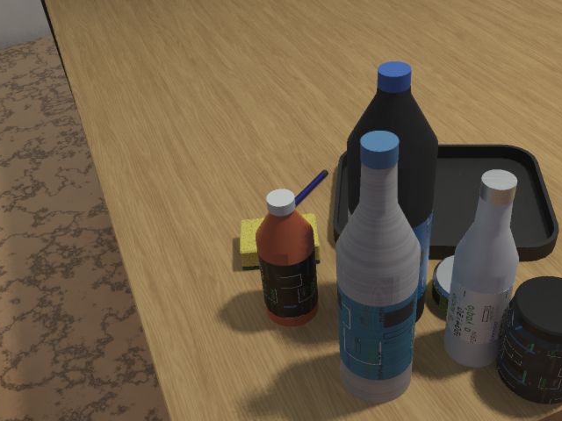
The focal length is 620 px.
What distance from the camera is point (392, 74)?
1.807 feet

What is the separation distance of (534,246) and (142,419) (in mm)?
1085

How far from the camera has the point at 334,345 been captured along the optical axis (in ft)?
2.342

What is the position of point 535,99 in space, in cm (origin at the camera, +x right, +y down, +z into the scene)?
(44.2, -19.3, 108.7)

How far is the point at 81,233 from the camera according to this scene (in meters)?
2.080

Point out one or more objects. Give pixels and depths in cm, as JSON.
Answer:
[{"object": "bottle", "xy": [377, 281], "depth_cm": 53.6}, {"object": "pen", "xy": [310, 187], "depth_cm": 93.2}]

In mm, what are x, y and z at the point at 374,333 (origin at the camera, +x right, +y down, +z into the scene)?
(87, 115, 581)

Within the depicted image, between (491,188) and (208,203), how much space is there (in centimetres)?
49.2

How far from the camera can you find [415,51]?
1269 millimetres

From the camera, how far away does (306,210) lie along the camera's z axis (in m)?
0.905

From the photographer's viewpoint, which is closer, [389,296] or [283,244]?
[389,296]

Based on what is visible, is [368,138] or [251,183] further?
[251,183]

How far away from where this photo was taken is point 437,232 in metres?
0.840

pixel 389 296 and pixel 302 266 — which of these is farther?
pixel 302 266

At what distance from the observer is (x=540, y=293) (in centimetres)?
60.4

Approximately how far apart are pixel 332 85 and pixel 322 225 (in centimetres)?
40.8

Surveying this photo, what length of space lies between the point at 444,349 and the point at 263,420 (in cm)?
21.6

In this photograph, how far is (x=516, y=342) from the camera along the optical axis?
0.602 meters
